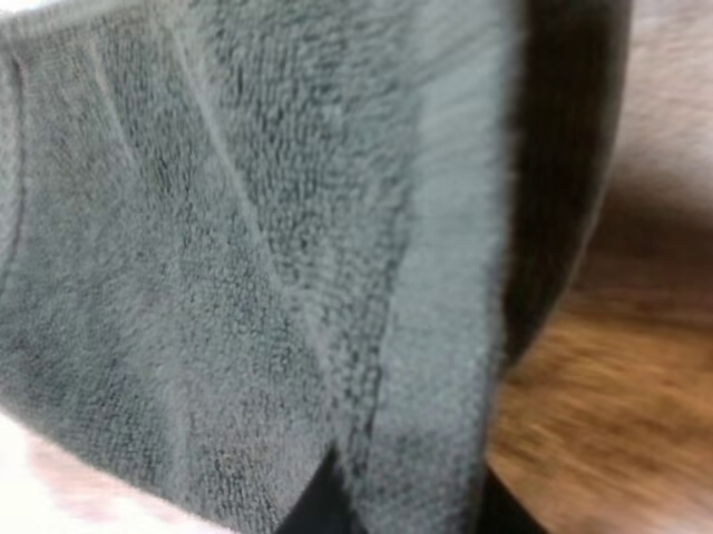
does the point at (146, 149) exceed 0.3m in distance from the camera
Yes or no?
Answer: No.
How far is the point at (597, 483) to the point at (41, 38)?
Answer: approx 0.172m
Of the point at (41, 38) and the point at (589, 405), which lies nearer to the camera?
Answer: The point at (589, 405) is closer to the camera.
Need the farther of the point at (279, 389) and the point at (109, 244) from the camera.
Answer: The point at (109, 244) is the farther one.
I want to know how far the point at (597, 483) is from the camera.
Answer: Depth: 0.152m.
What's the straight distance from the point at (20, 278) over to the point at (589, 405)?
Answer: Approximately 0.164m.
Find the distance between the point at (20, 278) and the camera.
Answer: The point at (20, 278) sits about 0.204m away.
